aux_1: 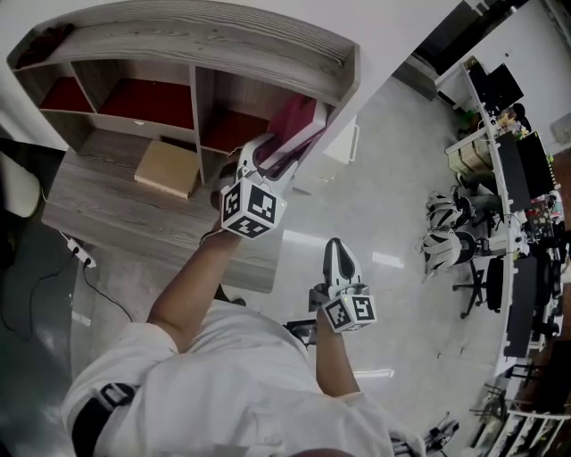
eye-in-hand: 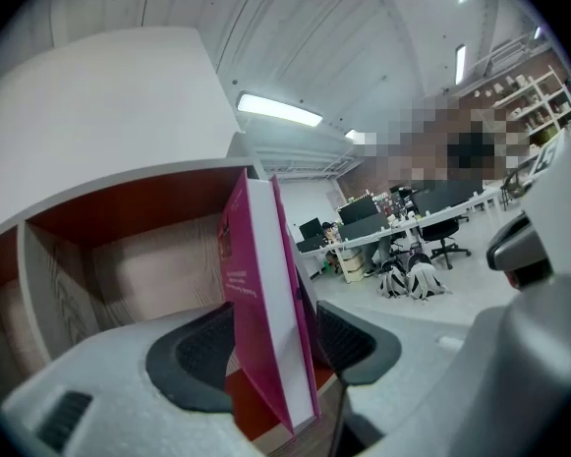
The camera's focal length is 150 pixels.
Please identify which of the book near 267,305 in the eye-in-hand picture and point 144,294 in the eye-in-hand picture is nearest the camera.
the book near 267,305 in the eye-in-hand picture
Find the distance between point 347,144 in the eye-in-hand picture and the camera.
roughly 135.0 inches
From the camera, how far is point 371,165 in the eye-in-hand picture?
roughly 159.9 inches
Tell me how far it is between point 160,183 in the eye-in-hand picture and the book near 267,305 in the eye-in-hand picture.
roughly 5.9 inches
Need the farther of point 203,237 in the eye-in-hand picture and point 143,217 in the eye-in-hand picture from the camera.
point 203,237 in the eye-in-hand picture
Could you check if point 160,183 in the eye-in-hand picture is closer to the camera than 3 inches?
nope
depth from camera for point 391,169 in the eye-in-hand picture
roughly 144.6 inches
